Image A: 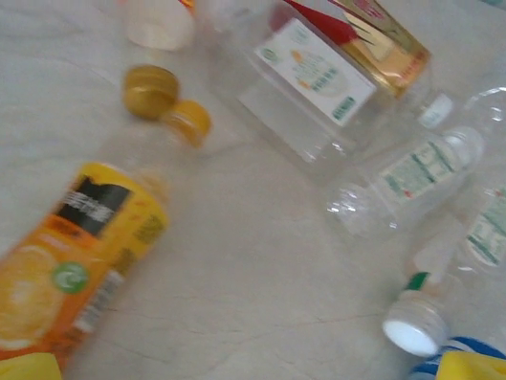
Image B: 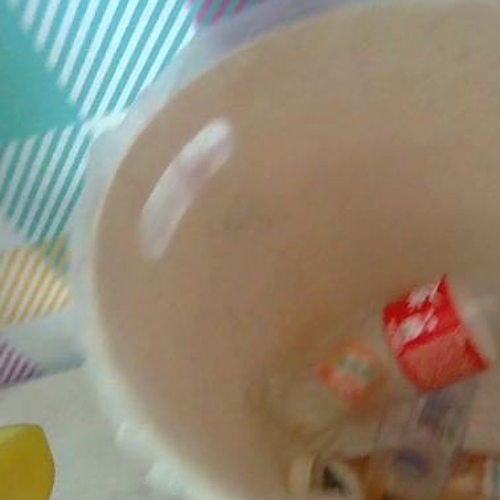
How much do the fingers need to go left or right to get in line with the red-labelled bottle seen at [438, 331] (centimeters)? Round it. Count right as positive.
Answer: 8
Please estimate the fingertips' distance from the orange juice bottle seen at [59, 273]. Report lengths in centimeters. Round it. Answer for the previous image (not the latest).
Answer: 13
